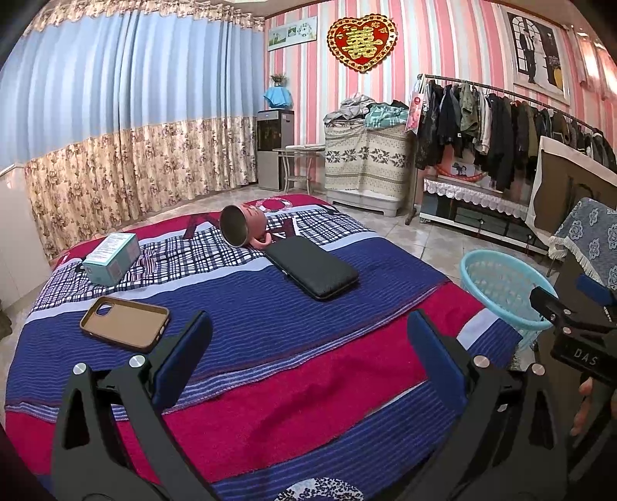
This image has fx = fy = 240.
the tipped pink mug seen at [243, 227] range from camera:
409 mm
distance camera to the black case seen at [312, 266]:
354 mm
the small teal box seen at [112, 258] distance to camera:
297 mm
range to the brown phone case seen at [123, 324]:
235 mm
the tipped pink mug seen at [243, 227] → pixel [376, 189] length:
1862 mm
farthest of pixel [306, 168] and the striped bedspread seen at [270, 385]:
pixel [306, 168]
